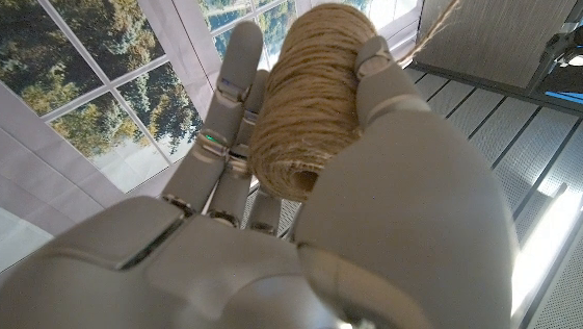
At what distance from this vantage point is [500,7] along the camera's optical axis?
60.35 inches

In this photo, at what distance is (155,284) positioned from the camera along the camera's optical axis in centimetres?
5.3

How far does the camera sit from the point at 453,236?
0.050m

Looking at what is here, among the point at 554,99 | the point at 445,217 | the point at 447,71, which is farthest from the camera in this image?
the point at 447,71

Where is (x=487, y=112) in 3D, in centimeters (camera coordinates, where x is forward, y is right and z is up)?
(167.5, 140.0, 33.6)

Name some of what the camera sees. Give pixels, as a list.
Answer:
- spool (311, 94)

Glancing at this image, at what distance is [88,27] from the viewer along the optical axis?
15.29 inches

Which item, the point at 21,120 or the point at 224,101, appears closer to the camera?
the point at 224,101

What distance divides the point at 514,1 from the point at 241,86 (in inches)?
84.22

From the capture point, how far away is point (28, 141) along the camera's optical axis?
0.401 m

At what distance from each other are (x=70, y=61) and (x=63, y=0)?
0.082 m

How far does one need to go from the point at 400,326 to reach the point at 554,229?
5.101 ft

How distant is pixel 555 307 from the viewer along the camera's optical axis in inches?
37.05

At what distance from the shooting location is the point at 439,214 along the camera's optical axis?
52 millimetres

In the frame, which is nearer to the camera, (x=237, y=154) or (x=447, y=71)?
(x=237, y=154)

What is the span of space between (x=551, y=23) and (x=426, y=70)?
76.7 centimetres

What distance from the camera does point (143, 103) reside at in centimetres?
48.6

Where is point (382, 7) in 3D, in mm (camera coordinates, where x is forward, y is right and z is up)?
(794, 304, 480)
